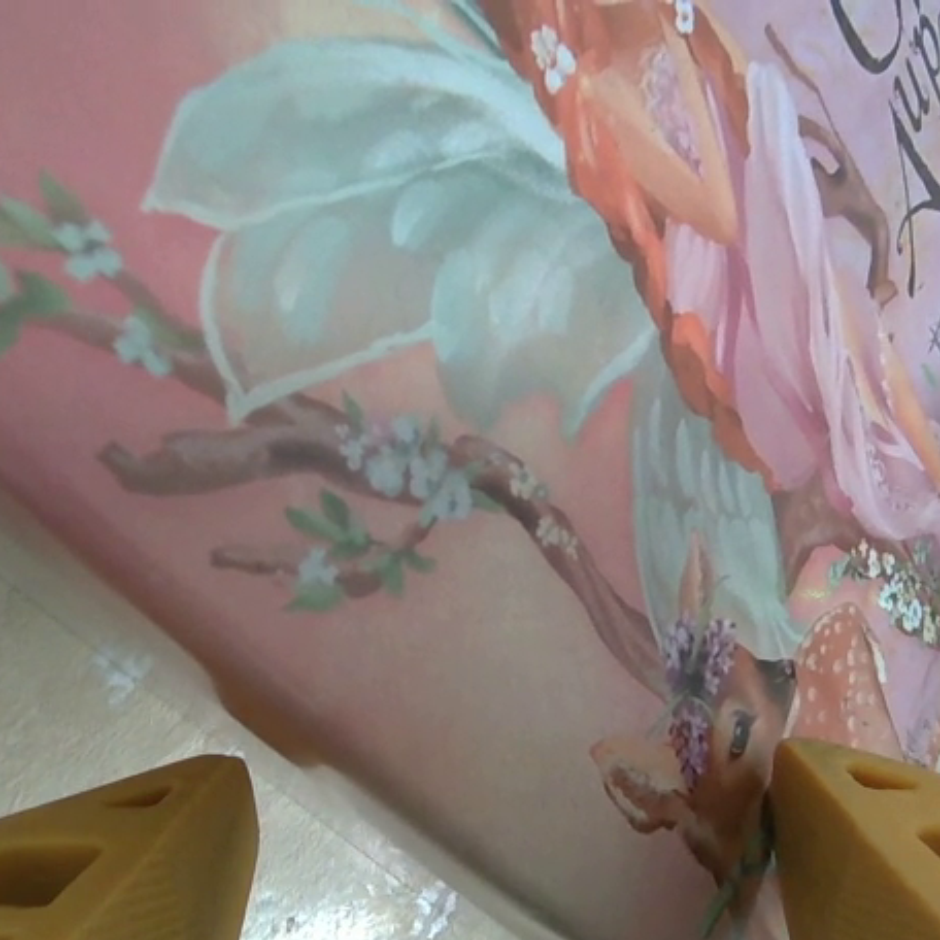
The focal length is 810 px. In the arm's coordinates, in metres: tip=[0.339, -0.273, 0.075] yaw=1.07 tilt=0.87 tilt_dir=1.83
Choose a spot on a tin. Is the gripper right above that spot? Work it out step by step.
Tin: at (460, 310)
Spot straight below the gripper: (499, 782)
Error right in the image ≈ -0.024 m
Error up in the image ≈ 0.046 m
Image right, in the arm's axes = (cos(yaw), sin(yaw)) = (cos(1.07), sin(1.07)) = (0.480, 0.877)
Image up, in the arm's axes = (-sin(yaw), cos(yaw)) = (-0.877, 0.480)
Move = error right × image right + error up × image up = -0.024 × (0.480, 0.877) + 0.046 × (-0.877, 0.480) = (-0.052, 0.001) m
Target = tip + move = (0.339, -0.273) + (-0.052, 0.001) = (0.287, -0.272) m
Length of the move = √((-0.052)² + 0.001²) = 0.052 m
Lined up (within 0.02 m)? 0.052 ≥ 0.02, so no
